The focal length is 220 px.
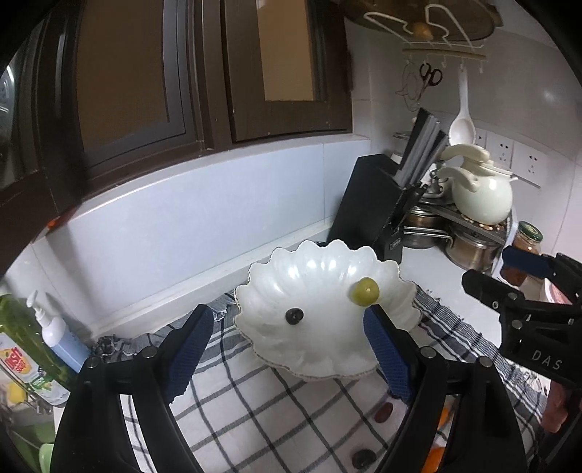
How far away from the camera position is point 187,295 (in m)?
0.378

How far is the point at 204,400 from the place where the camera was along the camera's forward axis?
245 mm

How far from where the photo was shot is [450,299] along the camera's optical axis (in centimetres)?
35.4

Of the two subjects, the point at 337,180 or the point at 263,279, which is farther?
the point at 337,180

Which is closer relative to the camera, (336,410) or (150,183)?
(336,410)

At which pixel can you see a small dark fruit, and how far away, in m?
(294, 316), 0.340 m

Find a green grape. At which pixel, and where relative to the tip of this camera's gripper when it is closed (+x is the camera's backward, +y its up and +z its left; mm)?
(365, 289), offset (-216, -35, -126)

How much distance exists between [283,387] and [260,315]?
0.409 ft

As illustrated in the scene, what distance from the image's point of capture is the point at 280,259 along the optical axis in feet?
1.371

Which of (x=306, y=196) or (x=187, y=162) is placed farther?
(x=306, y=196)

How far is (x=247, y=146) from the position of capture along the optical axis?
40.6 centimetres

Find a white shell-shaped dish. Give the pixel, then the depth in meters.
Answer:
[320,346], 0.312 meters

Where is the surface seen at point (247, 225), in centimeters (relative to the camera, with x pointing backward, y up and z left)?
(-41.8, 4.2, 7.6)

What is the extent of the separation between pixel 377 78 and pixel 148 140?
0.575m

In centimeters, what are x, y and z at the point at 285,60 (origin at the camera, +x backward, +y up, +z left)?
(-37.4, 42.1, 0.6)

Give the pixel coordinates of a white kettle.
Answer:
[480,189]

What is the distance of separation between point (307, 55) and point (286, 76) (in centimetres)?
10.4

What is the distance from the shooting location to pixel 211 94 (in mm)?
322

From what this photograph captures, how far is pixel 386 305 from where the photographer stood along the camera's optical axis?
0.345 m

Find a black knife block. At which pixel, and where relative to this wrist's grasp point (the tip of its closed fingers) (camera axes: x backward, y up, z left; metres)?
[371, 204], offset (-0.247, 0.112, -0.150)

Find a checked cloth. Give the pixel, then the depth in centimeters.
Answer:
[255, 408], 23.9 centimeters

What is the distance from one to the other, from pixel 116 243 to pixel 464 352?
58.8 centimetres

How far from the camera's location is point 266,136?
42.4 centimetres
